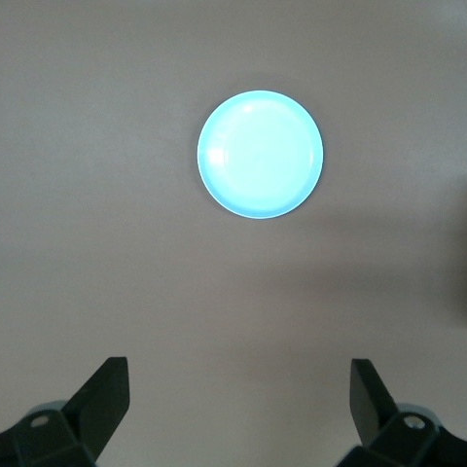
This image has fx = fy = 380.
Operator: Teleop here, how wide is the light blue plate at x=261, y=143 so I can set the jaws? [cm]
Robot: 18.4 centimeters
